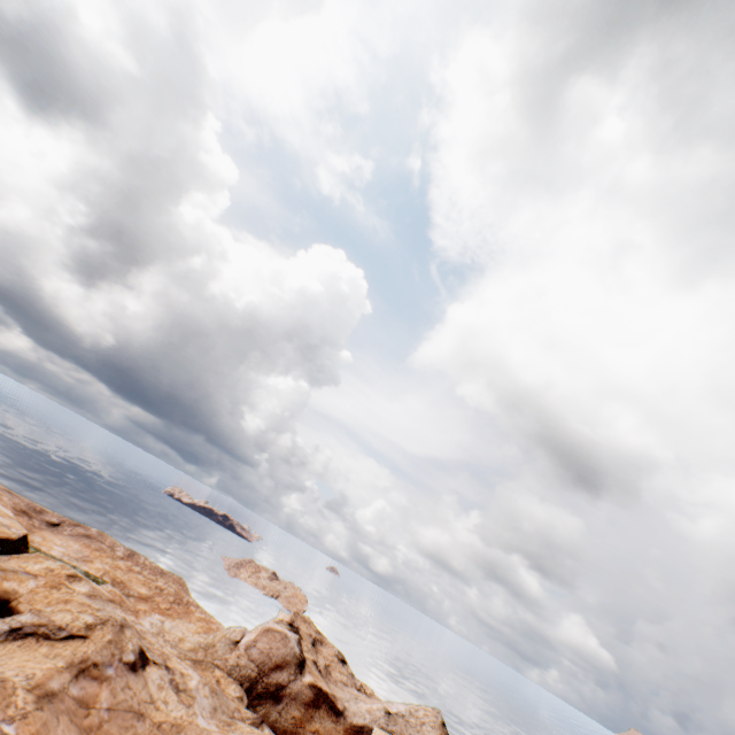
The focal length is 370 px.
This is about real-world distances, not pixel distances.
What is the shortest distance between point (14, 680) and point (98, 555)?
102 feet

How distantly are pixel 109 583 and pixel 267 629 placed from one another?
16.2 meters

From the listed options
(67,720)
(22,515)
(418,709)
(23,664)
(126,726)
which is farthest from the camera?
(418,709)

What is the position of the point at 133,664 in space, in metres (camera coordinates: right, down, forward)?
(-13.63, 17.32, 21.44)

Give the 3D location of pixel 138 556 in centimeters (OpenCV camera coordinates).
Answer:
(-2790, 2300, 4475)

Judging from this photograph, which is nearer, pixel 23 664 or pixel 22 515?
pixel 23 664

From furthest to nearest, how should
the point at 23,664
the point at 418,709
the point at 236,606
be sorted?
the point at 236,606 → the point at 418,709 → the point at 23,664

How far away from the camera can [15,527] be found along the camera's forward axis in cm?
2884

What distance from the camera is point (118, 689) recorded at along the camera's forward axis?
19281 millimetres

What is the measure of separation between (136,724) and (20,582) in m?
9.92

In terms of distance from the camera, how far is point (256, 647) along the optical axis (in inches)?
1437

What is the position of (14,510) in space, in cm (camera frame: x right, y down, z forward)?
(-3321, 1345, 3456)

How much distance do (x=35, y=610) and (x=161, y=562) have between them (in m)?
65.5

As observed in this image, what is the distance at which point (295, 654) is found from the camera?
3656 centimetres

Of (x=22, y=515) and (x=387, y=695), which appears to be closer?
(x=22, y=515)

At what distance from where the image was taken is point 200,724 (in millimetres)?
22031

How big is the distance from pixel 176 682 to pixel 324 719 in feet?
53.9

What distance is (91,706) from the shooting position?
1722 cm

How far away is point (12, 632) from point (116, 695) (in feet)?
19.8

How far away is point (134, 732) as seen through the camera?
18328 mm

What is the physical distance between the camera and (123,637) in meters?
22.0

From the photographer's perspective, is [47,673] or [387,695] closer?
[47,673]

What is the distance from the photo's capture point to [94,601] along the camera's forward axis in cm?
2311
